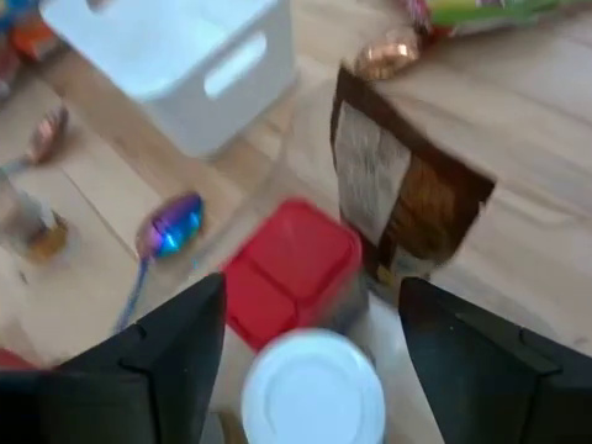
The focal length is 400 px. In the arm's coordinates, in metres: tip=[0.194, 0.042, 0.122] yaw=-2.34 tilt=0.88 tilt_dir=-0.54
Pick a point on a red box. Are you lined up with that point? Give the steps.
Red box: at (292, 276)
Spot straight below the gripper: (362, 368)
Offset right in the picture ≈ -0.020 m
Offset up in the picture ≈ 0.025 m
Picture right, in the arm's axes = (cos(yaw), sin(yaw)) = (cos(-2.34), sin(-2.34)) = (-0.696, -0.718)
Picture up, in the arm's axes = (-sin(yaw), cos(yaw)) = (0.718, -0.696)
Move = offset right × picture right + offset up × picture up = -0.020 × (-0.696, -0.718) + 0.025 × (0.718, -0.696) = (0.032, -0.003) m
Goal = tip + move = (0.194, 0.042) + (0.032, -0.003) = (0.226, 0.039) m
Length of the move = √(0.032² + (-0.003)²) = 0.032 m
Lined up (within 0.02 m)? 0.032 ≥ 0.02, so no
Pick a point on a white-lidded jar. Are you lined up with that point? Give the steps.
White-lidded jar: at (312, 394)
Spot straight below the gripper: (362, 368)
Offset right in the picture ≈ -0.008 m
Offset up in the picture ≈ -0.023 m
Picture right, in the arm's axes = (cos(yaw), sin(yaw)) = (cos(-2.34), sin(-2.34)) = (-0.696, -0.718)
Picture up, in the arm's axes = (-sin(yaw), cos(yaw)) = (0.718, -0.696)
Move = offset right × picture right + offset up × picture up = -0.008 × (-0.696, -0.718) + (-0.023) × (0.718, -0.696) = (-0.011, 0.022) m
Goal = tip + move = (0.194, 0.042) + (-0.011, 0.022) = (0.183, 0.064) m
Length of the move = √((-0.011)² + 0.022²) = 0.025 m
Lined up (within 0.02 m)? 0.025 ≥ 0.02, so no
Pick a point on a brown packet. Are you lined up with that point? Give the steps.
Brown packet: at (405, 186)
Spot straight below the gripper: (362, 368)
Offset right in the picture ≈ 0.031 m
Offset up in the picture ≈ 0.056 m
Picture right, in the arm's axes = (cos(yaw), sin(yaw)) = (cos(-2.34), sin(-2.34)) = (-0.696, -0.718)
Picture up, in the arm's axes = (-sin(yaw), cos(yaw)) = (0.718, -0.696)
Move = offset right × picture right + offset up × picture up = 0.031 × (-0.696, -0.718) + 0.056 × (0.718, -0.696) = (0.019, -0.061) m
Goal = tip + move = (0.194, 0.042) + (0.019, -0.061) = (0.213, -0.019) m
Length of the move = √(0.019² + (-0.061)²) = 0.064 m
Lined up (within 0.02 m)? 0.064 ≥ 0.02, so no
